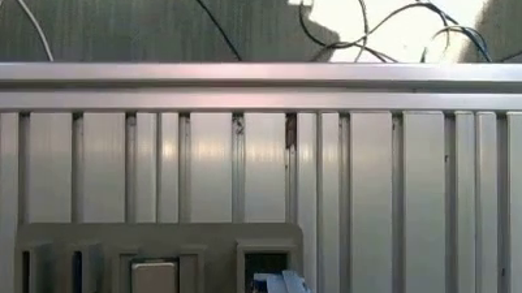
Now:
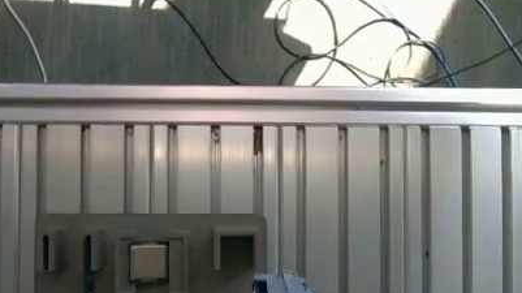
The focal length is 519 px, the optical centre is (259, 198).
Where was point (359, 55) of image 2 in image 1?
[392, 43]
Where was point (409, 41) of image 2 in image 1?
[446, 27]
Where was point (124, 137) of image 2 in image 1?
[125, 127]
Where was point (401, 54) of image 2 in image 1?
[438, 41]
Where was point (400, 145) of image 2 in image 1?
[470, 136]
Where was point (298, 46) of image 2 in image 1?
[325, 34]
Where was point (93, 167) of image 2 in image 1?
[87, 165]
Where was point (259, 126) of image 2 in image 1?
[293, 114]
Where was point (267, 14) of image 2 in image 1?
[291, 0]
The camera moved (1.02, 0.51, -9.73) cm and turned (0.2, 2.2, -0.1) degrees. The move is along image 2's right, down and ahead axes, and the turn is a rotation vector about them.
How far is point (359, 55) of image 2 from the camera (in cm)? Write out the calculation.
In image 1: (392, 43)
Lens distortion: small
Without the rotation = (392, 43) rotated by (-0.2, -2.2, 0.1) degrees = (371, 47)
Shift in x = 371 − 359 = 12 px
Pixels from centre = 371 − 259 = 112 px
Depth = (focal length × move right − pixels from centre × move ahead) / shift = (519 × 1.02 − 112 × (-9.73)) / 12 = (529.38 − (-1089.76)) / 12 = 1619.14 / 12 = 134.9 cm
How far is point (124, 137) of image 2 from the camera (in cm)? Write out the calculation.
In image 1: (125, 127)
Lens distortion: small
Without the rotation = (125, 127) rotated by (-0.2, -2.2, 0.1) degrees = (104, 128)
Shift in x = 104 − 124 = -20 px
Pixels from centre = 104 − 259 = -155 px
Depth = (focal length × move right − pixels from centre × move ahead) / shift = (519 × 1.02 − (-155) × (-9.73)) / (-20) = (529.38 − 1508.15) / (-20) = -978.77 / (-20) = 48.9 cm
